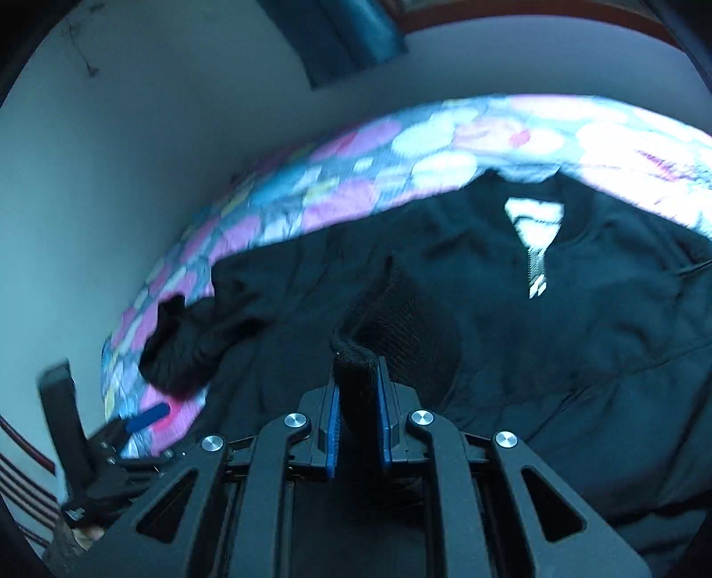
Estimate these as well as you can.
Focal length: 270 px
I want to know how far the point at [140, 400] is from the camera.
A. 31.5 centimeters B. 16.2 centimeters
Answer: A
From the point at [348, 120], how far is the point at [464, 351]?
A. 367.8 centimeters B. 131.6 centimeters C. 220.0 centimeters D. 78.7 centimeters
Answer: D
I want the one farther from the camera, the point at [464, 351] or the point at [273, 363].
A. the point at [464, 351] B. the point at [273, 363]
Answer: B
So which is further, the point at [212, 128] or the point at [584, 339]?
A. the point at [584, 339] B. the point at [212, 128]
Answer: B
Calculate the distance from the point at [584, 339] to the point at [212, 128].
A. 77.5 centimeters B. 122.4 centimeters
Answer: B
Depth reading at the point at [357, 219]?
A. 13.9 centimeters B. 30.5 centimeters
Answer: B
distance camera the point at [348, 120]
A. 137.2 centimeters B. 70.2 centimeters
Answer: B
